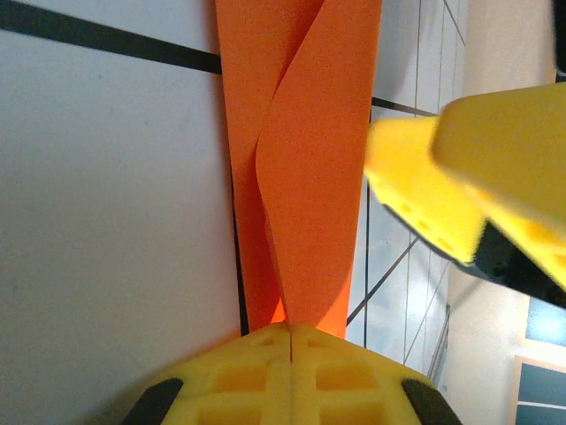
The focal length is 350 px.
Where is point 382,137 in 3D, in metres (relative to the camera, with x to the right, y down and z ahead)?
(0.033, -0.025, 0.116)

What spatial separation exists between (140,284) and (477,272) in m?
0.125

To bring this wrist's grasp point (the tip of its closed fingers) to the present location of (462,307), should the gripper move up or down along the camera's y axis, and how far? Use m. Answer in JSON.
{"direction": "down", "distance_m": 0.123}

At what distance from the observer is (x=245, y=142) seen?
84mm

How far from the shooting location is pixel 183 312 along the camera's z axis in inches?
2.95

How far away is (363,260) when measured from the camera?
0.174 m

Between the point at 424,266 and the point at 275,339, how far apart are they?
0.961 feet

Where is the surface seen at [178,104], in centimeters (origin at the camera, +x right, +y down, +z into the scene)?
(-2.0, -2.2, 6.9)

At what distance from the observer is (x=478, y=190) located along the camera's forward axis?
75 mm

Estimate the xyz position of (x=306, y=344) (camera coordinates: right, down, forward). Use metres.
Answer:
(0.006, 0.029, 0.078)

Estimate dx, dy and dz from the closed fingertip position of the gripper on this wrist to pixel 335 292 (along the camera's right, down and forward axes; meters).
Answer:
(0.015, -0.010, 0.015)

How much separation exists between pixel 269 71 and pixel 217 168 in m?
0.029

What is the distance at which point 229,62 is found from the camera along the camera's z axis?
7.8cm

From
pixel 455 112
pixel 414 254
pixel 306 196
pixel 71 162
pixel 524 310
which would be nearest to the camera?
pixel 71 162

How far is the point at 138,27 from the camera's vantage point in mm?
60

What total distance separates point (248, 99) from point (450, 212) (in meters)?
0.085

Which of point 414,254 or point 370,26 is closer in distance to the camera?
point 370,26

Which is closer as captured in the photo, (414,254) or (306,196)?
(306,196)

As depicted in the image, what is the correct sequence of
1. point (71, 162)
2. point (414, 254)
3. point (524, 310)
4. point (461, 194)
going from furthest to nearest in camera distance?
point (524, 310) → point (414, 254) → point (461, 194) → point (71, 162)

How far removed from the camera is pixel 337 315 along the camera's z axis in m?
0.114

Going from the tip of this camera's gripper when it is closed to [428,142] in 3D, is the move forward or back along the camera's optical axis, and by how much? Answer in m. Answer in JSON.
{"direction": "forward", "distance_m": 0.024}

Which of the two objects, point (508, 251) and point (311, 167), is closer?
point (311, 167)

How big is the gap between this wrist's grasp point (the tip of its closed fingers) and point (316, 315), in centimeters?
1.4

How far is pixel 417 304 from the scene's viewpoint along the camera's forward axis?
1.053ft

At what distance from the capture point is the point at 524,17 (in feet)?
1.538

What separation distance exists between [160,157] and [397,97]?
173 millimetres
